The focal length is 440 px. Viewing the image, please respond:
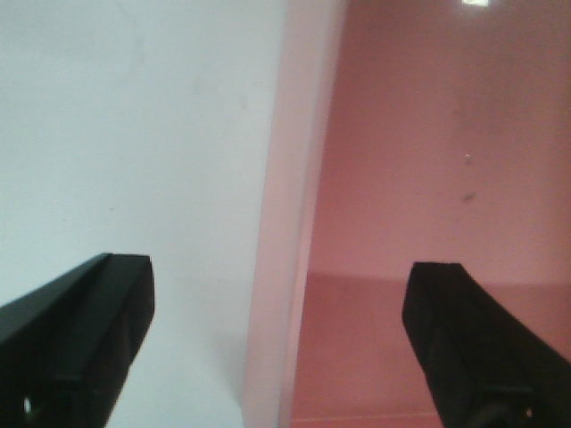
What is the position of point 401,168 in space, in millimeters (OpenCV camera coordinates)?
(70, -14, 243)

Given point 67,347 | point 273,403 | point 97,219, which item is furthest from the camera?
point 97,219

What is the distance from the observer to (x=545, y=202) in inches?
11.07

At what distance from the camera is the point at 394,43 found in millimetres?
236

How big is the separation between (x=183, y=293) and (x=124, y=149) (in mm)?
83

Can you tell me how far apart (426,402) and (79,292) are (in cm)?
26.5

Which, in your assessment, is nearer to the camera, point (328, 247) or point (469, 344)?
point (469, 344)

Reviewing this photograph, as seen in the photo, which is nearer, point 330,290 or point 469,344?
point 469,344

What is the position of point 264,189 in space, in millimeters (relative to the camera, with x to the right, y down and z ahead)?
(-5, -2, 219)

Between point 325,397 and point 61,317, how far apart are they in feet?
0.661

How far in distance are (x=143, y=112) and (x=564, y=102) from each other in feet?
0.807

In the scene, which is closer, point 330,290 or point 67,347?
point 67,347

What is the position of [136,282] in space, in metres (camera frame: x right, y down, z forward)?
(-0.032, 0.020, 0.102)

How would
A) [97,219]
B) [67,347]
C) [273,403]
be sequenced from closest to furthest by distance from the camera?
[67,347]
[273,403]
[97,219]

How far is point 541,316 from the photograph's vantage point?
29.2 centimetres

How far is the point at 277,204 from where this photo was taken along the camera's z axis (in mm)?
208

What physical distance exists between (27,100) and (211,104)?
86 mm

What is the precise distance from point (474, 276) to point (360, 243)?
86 millimetres

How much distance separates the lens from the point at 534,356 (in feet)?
0.261

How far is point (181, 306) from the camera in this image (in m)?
0.240

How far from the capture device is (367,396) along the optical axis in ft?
0.867

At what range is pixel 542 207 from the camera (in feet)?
0.922

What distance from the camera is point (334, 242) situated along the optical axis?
0.235 m
